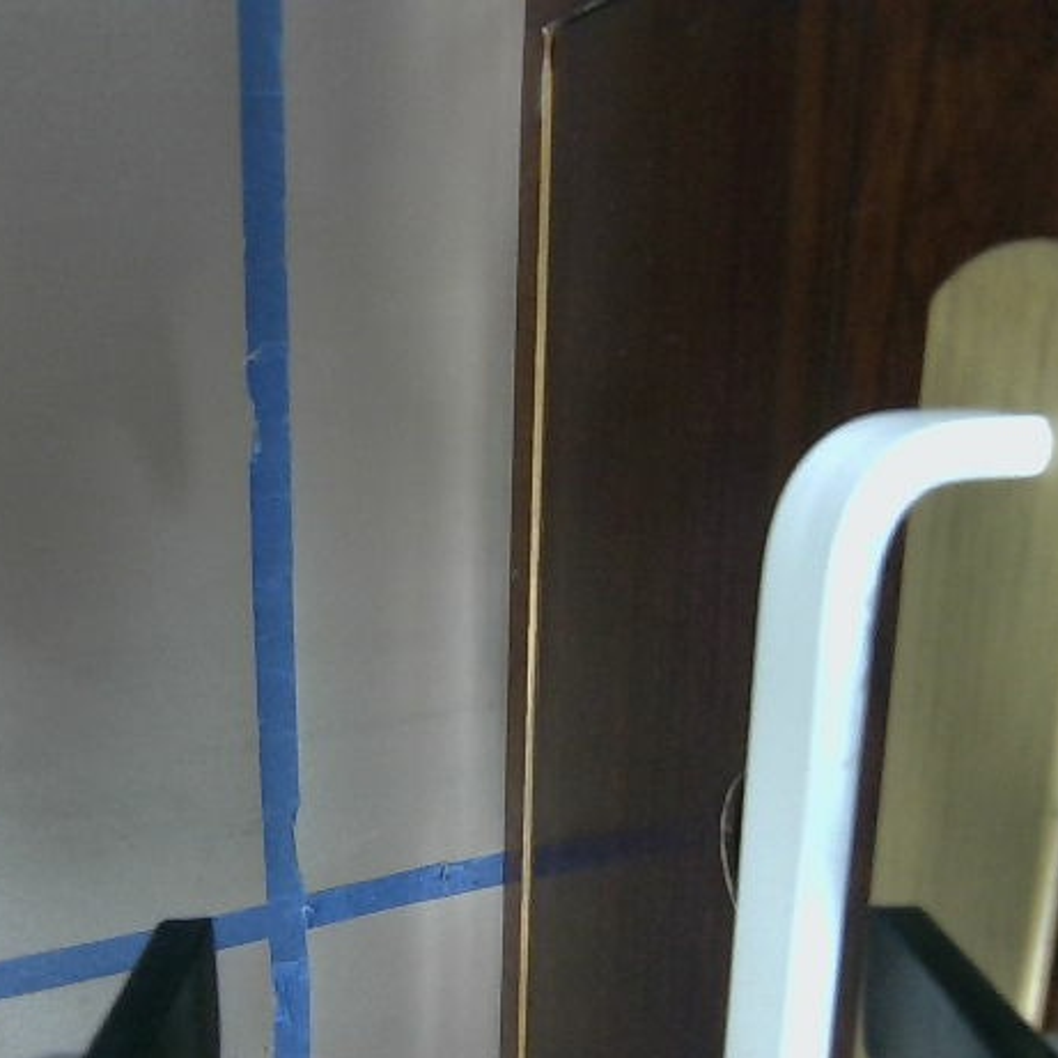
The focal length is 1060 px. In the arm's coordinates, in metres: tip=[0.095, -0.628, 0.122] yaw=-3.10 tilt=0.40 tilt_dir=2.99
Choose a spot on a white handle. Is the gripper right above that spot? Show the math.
White handle: at (845, 503)
Where the gripper would land: (319, 700)
Offset right in the image ≈ 0.022 m
Offset up in the image ≈ 0.069 m
Image right, in the arm's axes = (cos(yaw), sin(yaw)) = (cos(-3.10), sin(-3.10)) = (-0.999, -0.042)
Image up, in the arm's axes = (-sin(yaw), cos(yaw)) = (0.042, -0.999)
Move = offset right * image right + offset up * image up = 0.022 * (-0.999, -0.042) + 0.069 * (0.042, -0.999) = (-0.019, -0.070) m
Target = tip + move = (0.095, -0.628) + (-0.019, -0.070) = (0.076, -0.698) m
Length of the move = sqrt((-0.019)^2 + (-0.070)^2) = 0.073 m
Lined up (within 0.02 m)? 0.073 >= 0.02, so no
